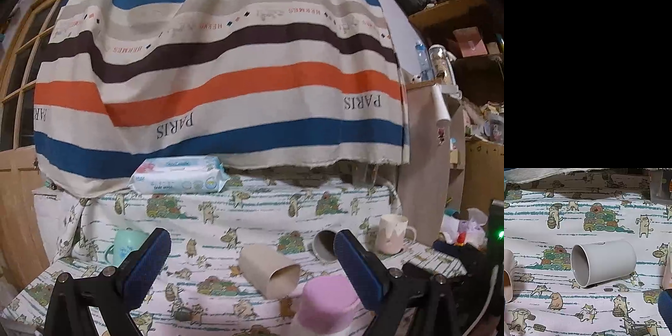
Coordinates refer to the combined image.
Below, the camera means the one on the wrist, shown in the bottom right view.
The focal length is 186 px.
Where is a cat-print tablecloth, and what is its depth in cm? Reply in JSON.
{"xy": [582, 334], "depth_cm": 22.3}
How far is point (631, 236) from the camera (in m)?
0.405
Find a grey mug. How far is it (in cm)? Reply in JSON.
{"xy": [603, 264], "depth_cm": 32.1}
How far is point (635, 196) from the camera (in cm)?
47.0
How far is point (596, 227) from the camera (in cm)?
40.6
